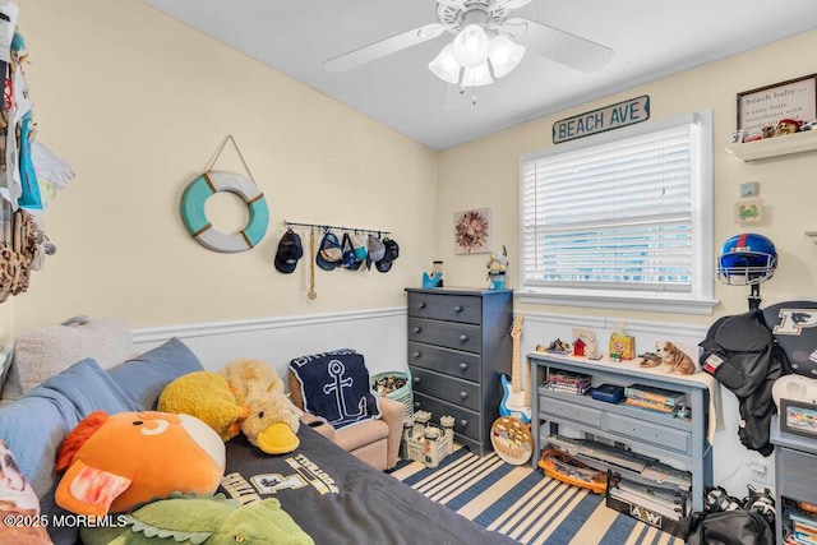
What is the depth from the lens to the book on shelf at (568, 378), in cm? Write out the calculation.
Edges: (546, 376), (591, 379)
True span parallel to the image plane ≈ 29.6 cm
Span in the image = √((591 − 546)² + (379 − 376)²) = 45 px
Focal length ≈ 370 px
Depth = focal length × true span / span in the image = 370 × 29.6 / 45 = 243.4 cm
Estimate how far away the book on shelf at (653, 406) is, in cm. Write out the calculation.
Edges: (625, 400), (675, 410)
True span parallel to the image plane ≈ 28.9 cm
Span in the image = √((675 − 625)² + (410 − 400)²) = 51 px
Depth = focal length × true span / span in the image = 370 × 28.9 / 51 = 209.7 cm
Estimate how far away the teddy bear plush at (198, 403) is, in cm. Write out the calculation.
Edges: (168, 383), (245, 418)
True span parallel to the image plane ≈ 32.8 cm
Span in the image = √((245 − 168)² + (418 − 383)²) = 85 px
Depth = focal length × true span / span in the image = 370 × 32.8 / 85 = 142.8 cm
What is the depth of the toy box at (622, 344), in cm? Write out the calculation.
Edges: (620, 332), (620, 360)
True span parallel to the image plane ≈ 17.6 cm
Span in the image = 360 − 332 = 28 px
Depth = focal length × true span / span in the image = 370 × 17.6 / 28 = 232.6 cm
